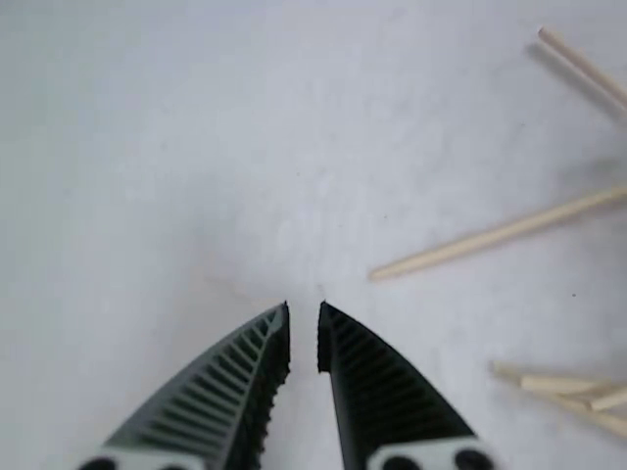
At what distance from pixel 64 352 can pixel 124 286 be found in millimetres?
44

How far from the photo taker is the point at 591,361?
151mm

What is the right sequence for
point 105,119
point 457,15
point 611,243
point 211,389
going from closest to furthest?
point 211,389, point 611,243, point 457,15, point 105,119

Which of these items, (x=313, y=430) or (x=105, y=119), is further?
(x=105, y=119)

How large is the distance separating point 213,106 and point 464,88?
135 millimetres

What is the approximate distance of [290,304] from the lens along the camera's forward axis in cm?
19.3

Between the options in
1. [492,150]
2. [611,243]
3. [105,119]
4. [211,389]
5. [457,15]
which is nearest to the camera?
[211,389]

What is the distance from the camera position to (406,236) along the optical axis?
0.19 meters

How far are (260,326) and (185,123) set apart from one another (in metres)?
0.17

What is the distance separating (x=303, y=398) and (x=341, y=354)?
0.07 m

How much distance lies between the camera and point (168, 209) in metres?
0.23

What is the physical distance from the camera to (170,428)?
0.08 metres

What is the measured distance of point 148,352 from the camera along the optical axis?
206mm

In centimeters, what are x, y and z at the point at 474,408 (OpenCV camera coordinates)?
(5.7, 6.1, 15.7)

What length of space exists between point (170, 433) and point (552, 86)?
197 millimetres

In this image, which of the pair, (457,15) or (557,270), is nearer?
(557,270)

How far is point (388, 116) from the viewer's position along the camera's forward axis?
212mm

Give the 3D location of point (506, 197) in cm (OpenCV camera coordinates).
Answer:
(7.8, -1.5, 18.0)

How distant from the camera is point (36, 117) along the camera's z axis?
0.973 ft

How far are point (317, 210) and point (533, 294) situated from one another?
0.314 feet

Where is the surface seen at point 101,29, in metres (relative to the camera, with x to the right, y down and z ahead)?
(-0.149, -0.143, 0.310)

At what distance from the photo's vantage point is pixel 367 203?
19.9cm

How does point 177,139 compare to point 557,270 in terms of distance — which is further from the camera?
point 177,139
